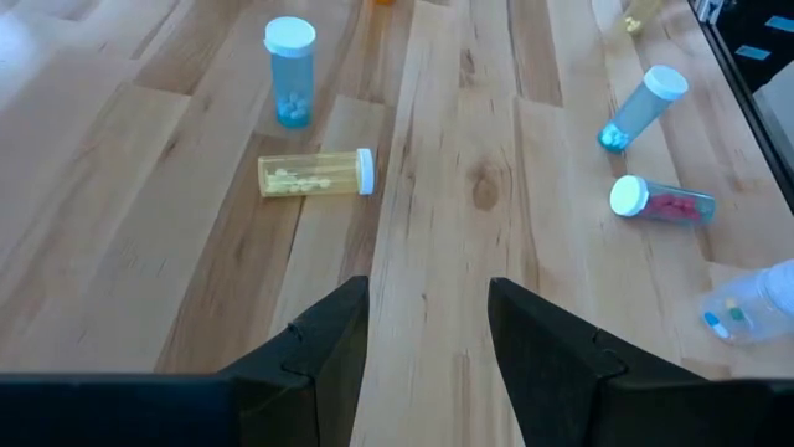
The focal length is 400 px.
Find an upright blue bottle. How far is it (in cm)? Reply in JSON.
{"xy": [289, 86], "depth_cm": 23.9}
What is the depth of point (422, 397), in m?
0.196
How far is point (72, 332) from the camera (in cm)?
18.1
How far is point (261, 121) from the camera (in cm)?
26.2
